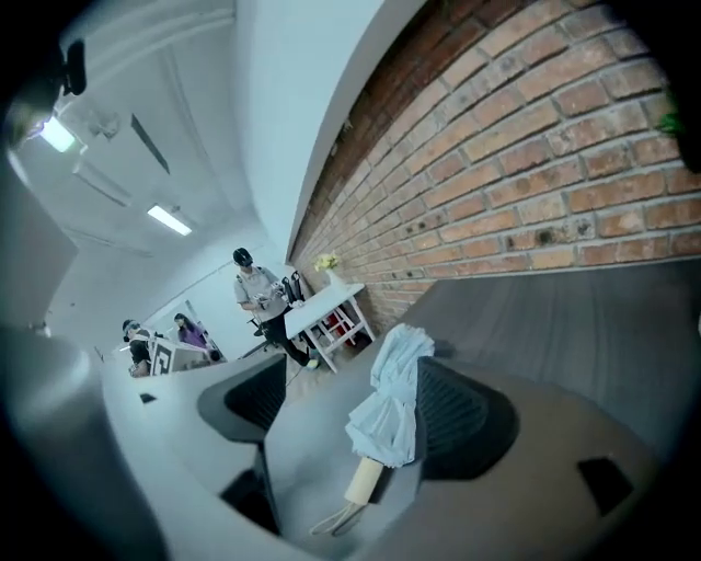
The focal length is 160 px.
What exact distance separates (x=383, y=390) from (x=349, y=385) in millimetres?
169

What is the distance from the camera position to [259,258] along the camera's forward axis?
379.4cm

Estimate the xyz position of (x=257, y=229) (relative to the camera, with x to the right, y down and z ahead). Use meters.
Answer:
(-2.385, -1.157, 3.823)

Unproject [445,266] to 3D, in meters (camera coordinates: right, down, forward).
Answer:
(0.335, -0.028, 0.537)

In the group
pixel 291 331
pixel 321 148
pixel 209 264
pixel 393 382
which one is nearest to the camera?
pixel 393 382

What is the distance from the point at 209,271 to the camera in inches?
134.41

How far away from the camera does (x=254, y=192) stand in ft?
7.740

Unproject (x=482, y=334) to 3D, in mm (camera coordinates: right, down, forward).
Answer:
(267, 122, 270)

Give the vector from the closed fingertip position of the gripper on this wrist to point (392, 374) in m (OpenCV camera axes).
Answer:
(0.072, 0.102, 0.123)

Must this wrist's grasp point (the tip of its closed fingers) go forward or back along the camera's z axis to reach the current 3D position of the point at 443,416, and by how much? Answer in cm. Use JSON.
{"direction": "back", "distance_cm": 5.5}

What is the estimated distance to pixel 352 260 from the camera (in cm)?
112.8

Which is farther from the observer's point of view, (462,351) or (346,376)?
(346,376)

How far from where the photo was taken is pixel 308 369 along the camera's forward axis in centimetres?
181.0

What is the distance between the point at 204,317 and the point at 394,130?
5.060 meters

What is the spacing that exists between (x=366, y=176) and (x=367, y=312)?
1.067m

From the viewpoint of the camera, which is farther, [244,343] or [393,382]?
[244,343]

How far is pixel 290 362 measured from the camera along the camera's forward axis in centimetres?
225.4

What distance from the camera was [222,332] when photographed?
3408 mm

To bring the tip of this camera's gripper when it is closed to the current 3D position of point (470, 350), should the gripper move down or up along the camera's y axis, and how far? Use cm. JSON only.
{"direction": "down", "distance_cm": 9.3}

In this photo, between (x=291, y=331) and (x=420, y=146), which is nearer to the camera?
(x=420, y=146)

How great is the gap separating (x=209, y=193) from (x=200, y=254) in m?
1.794

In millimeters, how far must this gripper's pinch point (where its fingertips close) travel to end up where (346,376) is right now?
347

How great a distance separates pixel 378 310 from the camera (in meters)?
1.188

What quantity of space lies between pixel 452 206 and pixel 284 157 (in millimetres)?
916

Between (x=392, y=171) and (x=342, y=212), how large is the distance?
1.465ft

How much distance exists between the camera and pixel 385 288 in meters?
0.957

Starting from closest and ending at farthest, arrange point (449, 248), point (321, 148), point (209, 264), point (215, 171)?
point (449, 248) < point (321, 148) < point (215, 171) < point (209, 264)
